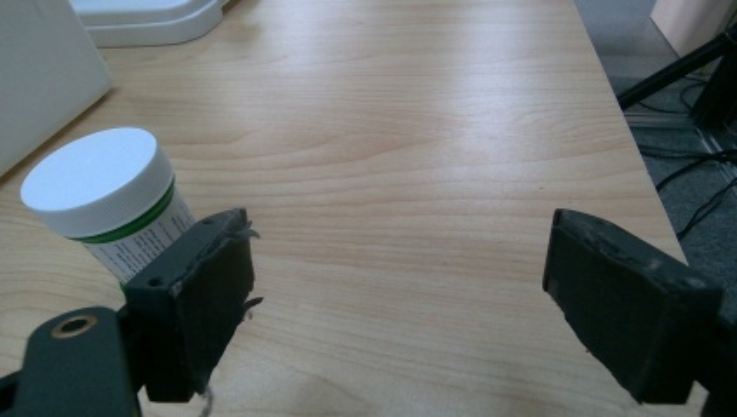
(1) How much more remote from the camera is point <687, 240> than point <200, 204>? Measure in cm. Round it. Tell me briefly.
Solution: Close to 66 centimetres.
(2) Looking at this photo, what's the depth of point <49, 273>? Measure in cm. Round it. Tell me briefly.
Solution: 16 centimetres or so.
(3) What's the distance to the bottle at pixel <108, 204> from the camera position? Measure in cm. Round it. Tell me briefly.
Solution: Around 11 centimetres.
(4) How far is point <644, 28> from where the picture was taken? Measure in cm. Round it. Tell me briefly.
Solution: Roughly 153 centimetres.
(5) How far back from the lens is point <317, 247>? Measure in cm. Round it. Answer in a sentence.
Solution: I'd estimate 15 centimetres.
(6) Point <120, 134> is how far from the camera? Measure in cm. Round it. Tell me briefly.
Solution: 13 centimetres, roughly.
